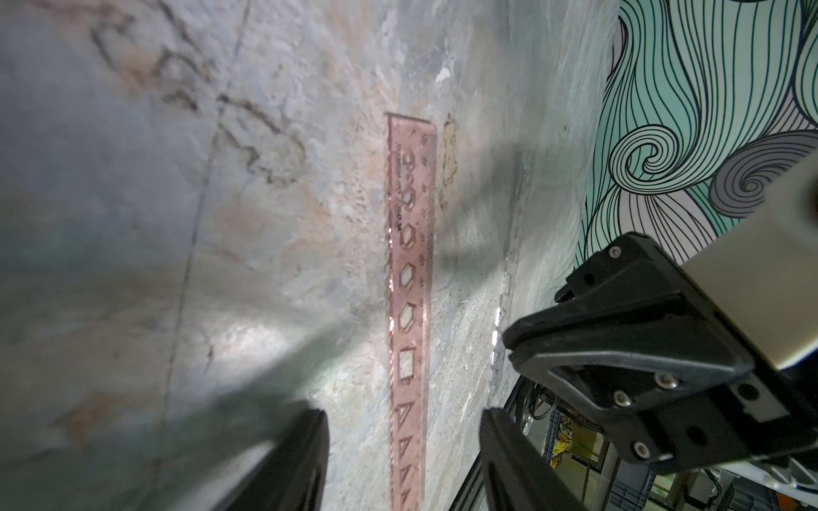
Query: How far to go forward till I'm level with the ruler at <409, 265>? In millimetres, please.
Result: 49 millimetres.
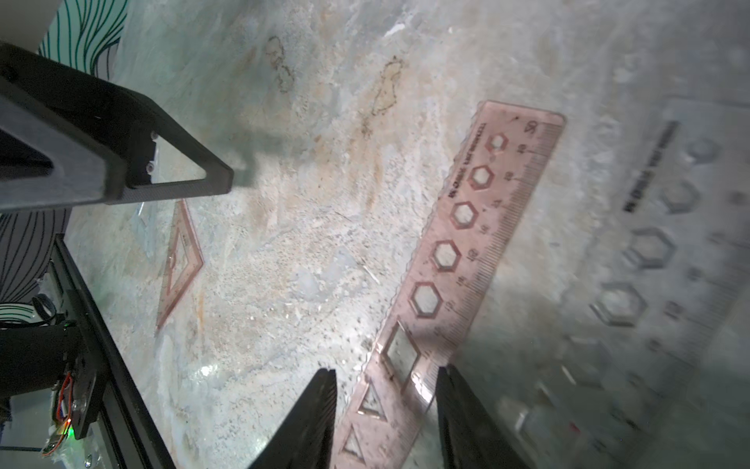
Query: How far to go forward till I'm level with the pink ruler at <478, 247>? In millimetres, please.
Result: 25 millimetres.
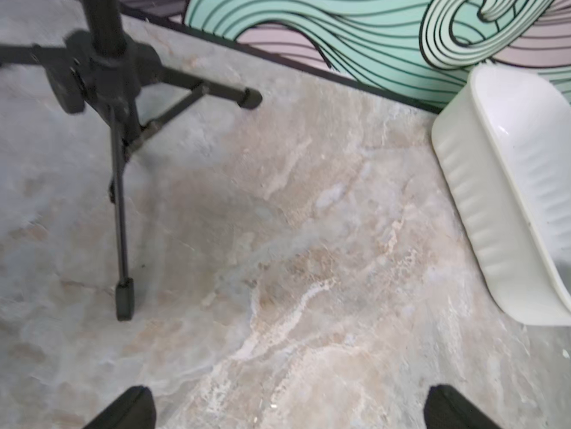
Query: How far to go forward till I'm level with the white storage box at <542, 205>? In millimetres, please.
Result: 275 millimetres.
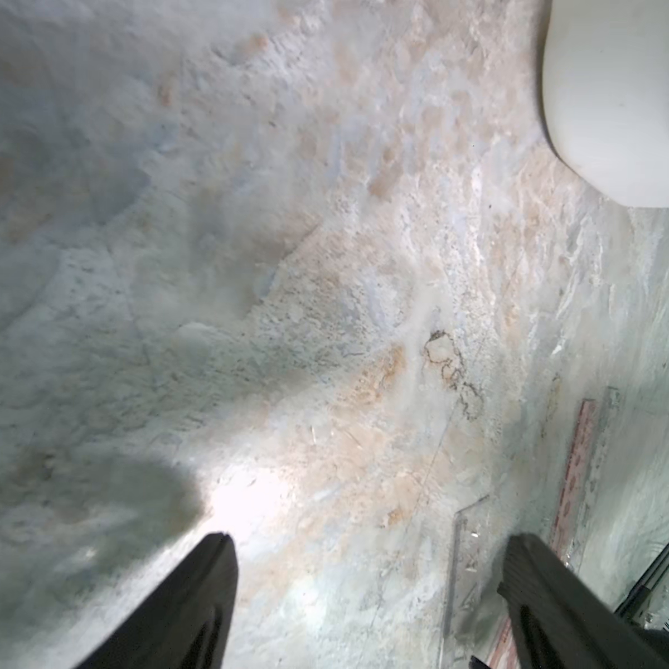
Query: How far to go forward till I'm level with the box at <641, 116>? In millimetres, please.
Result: 102 millimetres.
